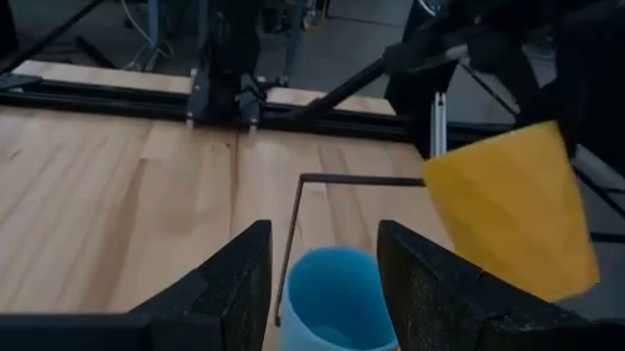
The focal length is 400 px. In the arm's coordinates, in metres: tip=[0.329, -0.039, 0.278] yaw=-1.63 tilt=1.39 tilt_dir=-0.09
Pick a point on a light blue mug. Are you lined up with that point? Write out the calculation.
Light blue mug: pixel (329, 325)
Spot straight below the gripper: below the image
Error right in the image ≈ 0.054 m
Error up in the image ≈ 0.153 m
Image right, in the arm's axes = (cos(yaw), sin(yaw)) = (cos(-1.63), sin(-1.63)) = (-0.059, -0.998)
Image up, in the arm's axes = (-sin(yaw), cos(yaw)) = (0.998, -0.059)
Move = error right * image right + error up * image up = 0.054 * (-0.059, -0.998) + 0.153 * (0.998, -0.059) = (0.150, -0.063) m
New position = tip + move = (0.329, -0.039) + (0.150, -0.063) = (0.479, -0.102) m
Distance to move = sqrt(0.150^2 + (-0.063)^2) = 0.163 m
Lined up (within 0.02 m)? 0.163 >= 0.02, so no
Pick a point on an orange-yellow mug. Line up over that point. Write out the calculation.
Orange-yellow mug: pixel (512, 205)
Spot straight below the gripper: below the image
Error right in the image ≈ 0.126 m
Error up in the image ≈ 0.109 m
Image right, in the arm's axes = (cos(yaw), sin(yaw)) = (cos(-1.63), sin(-1.63)) = (-0.059, -0.998)
Image up, in the arm's axes = (-sin(yaw), cos(yaw)) = (0.998, -0.059)
Move = error right * image right + error up * image up = 0.126 * (-0.059, -0.998) + 0.109 * (0.998, -0.059) = (0.101, -0.132) m
New position = tip + move = (0.329, -0.039) + (0.101, -0.132) = (0.430, -0.171) m
Distance to move = sqrt(0.101^2 + (-0.132)^2) = 0.166 m
Lined up before moving (within 0.02 m)? 0.166 >= 0.02, so no
